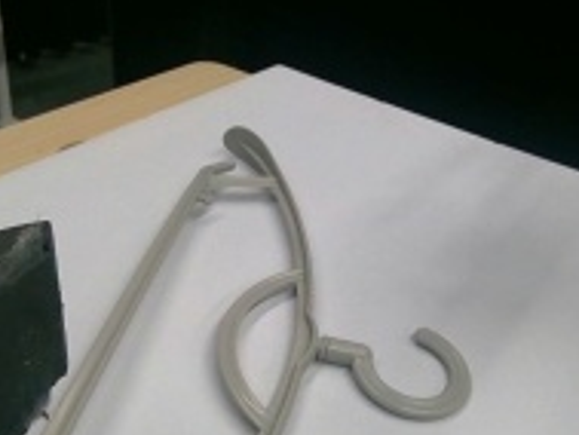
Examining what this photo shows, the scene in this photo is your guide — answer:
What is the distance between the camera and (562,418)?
346 mm

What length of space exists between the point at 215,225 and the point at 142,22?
124.1 cm

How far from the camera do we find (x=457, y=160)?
23.04 inches

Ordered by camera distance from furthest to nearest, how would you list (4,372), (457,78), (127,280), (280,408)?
1. (457,78)
2. (127,280)
3. (280,408)
4. (4,372)

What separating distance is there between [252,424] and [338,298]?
0.111 m

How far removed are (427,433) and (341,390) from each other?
0.049 m

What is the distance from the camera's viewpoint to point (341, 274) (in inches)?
17.00

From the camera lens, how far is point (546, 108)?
3.228 feet

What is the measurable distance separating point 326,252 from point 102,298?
147 mm

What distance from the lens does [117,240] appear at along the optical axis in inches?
17.17

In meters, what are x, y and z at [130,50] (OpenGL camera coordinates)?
(-0.390, 0.412, -1.653)

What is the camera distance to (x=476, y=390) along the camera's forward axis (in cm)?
35.8

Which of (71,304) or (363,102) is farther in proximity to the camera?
(363,102)

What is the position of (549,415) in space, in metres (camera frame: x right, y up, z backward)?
(0.138, -0.105, -0.347)

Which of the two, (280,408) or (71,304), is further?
(71,304)

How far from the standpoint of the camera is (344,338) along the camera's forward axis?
381mm

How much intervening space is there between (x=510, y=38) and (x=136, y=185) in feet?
2.331

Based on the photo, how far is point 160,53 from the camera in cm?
156.7

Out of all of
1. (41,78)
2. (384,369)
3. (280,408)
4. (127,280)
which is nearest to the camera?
(280,408)

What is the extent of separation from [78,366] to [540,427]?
0.239m

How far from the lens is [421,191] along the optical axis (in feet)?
1.746

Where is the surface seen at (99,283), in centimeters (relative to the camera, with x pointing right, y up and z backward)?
(-11.1, -3.9, -40.0)
